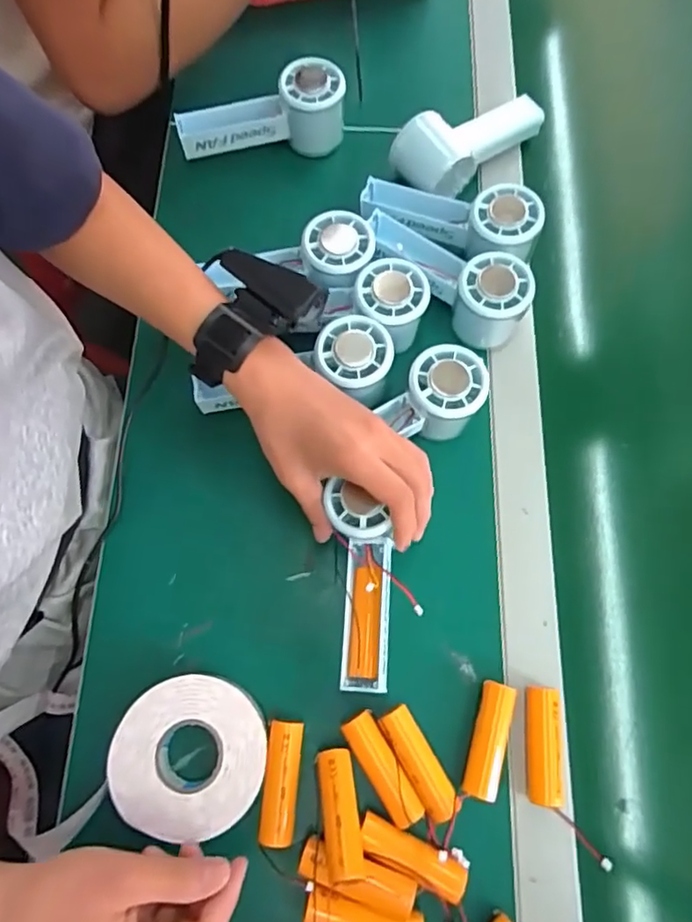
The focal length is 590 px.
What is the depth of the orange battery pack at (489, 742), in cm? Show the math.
Opposite edges: (502, 683), (477, 800)
Real span ≈ 7.9 cm
Span in the image = √((502 - 477)² + (800 - 683)²) = 120 px
Depth = focal length · real span / span in the image = 590 · 7.9 / 120 = 38.8 cm
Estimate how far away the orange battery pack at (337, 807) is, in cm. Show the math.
Opposite edges: (331, 748), (348, 882)
Real span ≈ 8.4 cm
Span in the image = √((348 - 331)² + (882 - 748)²) = 135 px
Depth = focal length · real span / span in the image = 590 · 8.4 / 135 = 36.7 cm
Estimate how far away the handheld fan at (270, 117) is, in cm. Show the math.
Opposite edges: (174, 114), (343, 109)
Real span ≈ 15.6 cm
Span in the image = √((343 - 174)² + (114 - 109)²) = 169 px
Depth = focal length · real span / span in the image = 590 · 15.6 / 169 = 54.5 cm
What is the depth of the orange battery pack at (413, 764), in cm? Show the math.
Opposite edges: (390, 710), (449, 820)
Real span ≈ 8.1 cm
Span in the image = √((449 - 390)² + (820 - 710)²) = 125 px
Depth = focal length · real span / span in the image = 590 · 8.1 / 125 = 38.2 cm
